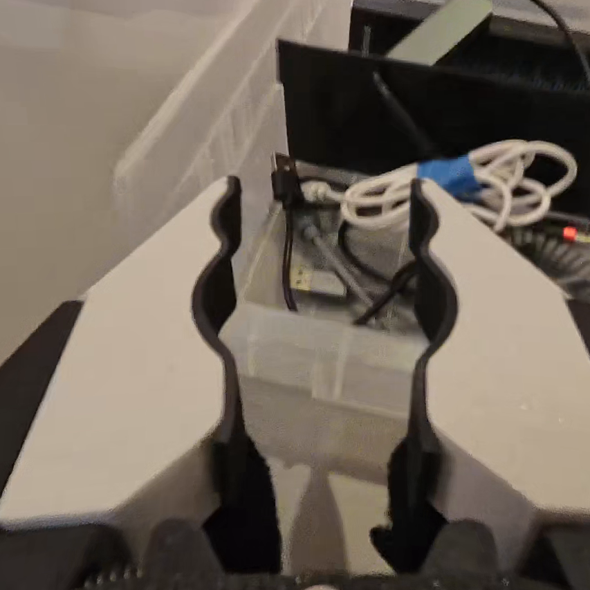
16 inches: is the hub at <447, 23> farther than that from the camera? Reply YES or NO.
NO.

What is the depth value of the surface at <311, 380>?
20.0 centimeters.

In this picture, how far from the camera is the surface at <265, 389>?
23.7 centimeters.

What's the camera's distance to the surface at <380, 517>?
20.7 centimeters.

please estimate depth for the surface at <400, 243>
28.2 centimeters.

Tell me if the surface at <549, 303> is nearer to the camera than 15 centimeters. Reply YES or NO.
YES.

